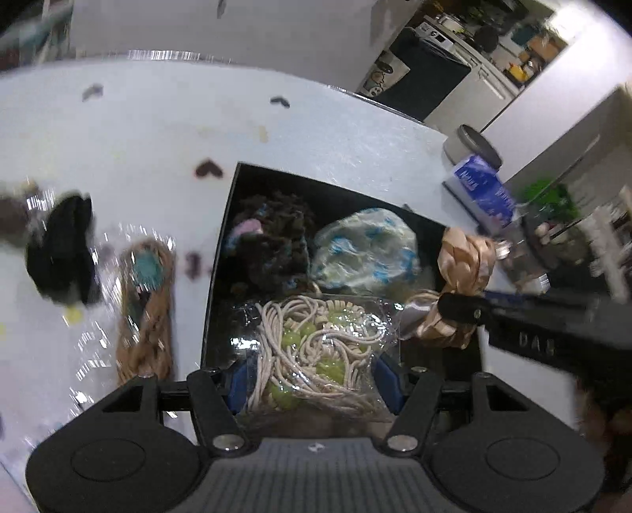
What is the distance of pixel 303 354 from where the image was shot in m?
0.139

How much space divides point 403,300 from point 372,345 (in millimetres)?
82

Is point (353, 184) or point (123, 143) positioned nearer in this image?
point (123, 143)

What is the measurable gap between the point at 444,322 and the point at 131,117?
0.364 m

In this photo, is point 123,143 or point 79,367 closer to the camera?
point 79,367

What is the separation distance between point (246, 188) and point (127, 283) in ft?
0.346

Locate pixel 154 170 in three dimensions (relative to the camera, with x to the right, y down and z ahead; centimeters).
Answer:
(-14.7, -10.8, 22.6)

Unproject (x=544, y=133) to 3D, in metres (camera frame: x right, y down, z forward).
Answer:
(1.278, -0.862, 1.094)

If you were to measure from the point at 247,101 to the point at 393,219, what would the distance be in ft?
0.840

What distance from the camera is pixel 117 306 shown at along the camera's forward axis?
17.5 cm

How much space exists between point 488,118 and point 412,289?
6.506 feet

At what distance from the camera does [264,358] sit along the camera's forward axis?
0.140m

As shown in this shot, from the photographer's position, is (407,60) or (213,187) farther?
(407,60)

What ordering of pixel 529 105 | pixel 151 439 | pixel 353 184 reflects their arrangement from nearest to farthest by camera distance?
pixel 151 439, pixel 353 184, pixel 529 105

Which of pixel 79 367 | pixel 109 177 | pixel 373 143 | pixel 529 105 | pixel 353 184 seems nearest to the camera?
pixel 79 367

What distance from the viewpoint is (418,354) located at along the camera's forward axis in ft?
0.772

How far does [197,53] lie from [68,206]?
3.145 ft

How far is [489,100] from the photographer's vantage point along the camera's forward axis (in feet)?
4.641

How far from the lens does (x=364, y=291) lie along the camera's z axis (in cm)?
20.6

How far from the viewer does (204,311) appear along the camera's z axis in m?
0.201

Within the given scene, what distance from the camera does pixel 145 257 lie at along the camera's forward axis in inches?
7.14

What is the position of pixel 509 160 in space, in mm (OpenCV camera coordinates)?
(1156, -762, 1350)

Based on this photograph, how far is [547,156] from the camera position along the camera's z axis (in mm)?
1136
